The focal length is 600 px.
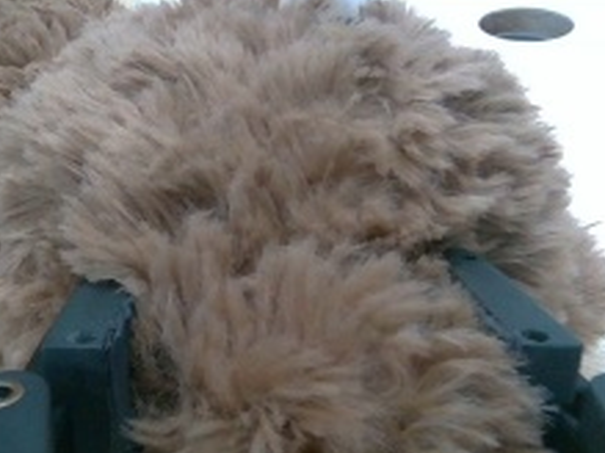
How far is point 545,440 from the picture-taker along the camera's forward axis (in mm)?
77

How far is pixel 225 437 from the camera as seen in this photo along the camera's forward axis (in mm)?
73

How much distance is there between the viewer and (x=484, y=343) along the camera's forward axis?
0.251 ft

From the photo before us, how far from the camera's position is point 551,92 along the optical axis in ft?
0.992

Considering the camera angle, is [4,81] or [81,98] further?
[4,81]

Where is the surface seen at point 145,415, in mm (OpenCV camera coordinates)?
(-21, 25, 77)

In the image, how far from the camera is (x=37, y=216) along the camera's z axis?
0.093 metres

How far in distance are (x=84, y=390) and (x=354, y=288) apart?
0.120 ft

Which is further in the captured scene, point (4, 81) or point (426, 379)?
point (4, 81)

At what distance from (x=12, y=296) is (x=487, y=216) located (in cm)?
7.4

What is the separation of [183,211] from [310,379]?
0.030 metres

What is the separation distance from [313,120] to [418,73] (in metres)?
0.021

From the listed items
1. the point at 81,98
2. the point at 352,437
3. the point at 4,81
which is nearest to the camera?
the point at 352,437

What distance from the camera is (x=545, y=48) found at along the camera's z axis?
0.341 metres

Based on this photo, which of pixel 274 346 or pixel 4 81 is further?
pixel 4 81

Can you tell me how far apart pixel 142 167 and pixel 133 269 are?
1.6 cm

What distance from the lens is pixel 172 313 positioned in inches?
3.11

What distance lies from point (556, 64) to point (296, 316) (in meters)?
0.294

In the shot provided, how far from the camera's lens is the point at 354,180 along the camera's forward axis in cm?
8.9

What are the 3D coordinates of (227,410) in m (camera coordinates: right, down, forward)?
(-0.009, 0.023, 0.073)

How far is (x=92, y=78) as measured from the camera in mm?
106

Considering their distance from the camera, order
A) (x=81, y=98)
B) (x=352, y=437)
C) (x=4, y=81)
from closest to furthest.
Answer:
1. (x=352, y=437)
2. (x=81, y=98)
3. (x=4, y=81)

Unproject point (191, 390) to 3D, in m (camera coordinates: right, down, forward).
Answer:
(-0.014, 0.021, 0.075)
